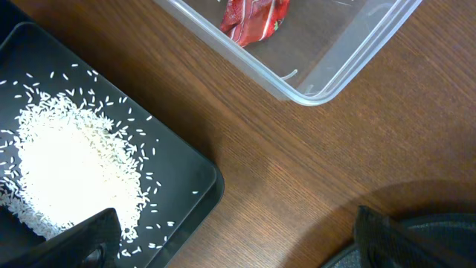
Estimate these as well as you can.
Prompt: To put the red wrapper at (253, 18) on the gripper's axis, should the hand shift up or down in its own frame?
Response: Up.

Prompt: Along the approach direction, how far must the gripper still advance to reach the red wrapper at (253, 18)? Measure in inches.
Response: 6.7 in.

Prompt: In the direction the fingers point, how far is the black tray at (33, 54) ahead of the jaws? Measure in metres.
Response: 0.175 m.

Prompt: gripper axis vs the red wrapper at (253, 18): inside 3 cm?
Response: No.

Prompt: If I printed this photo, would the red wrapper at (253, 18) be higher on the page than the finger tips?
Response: Yes.

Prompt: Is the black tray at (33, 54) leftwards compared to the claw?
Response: Yes.

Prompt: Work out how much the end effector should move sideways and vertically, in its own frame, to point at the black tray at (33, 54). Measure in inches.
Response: Left by 8.0 in, up by 1.5 in.

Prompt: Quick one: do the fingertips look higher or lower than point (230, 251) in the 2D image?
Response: Higher.

